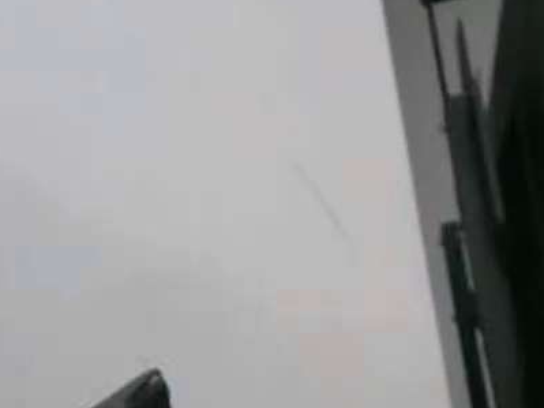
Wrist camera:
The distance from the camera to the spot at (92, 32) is 1.008 m.
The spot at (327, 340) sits 0.833 m from the camera.
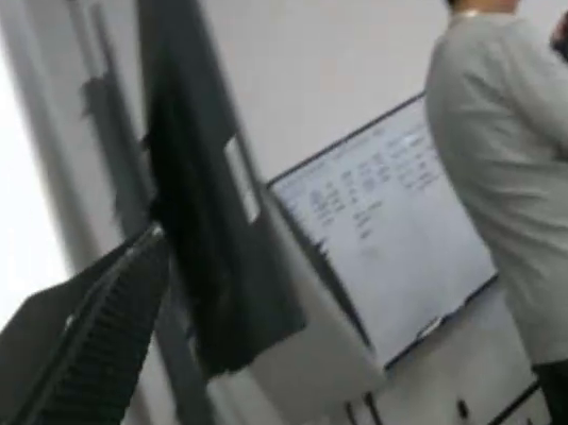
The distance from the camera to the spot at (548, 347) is 1.097 m.
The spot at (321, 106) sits 3.240 m from the camera.
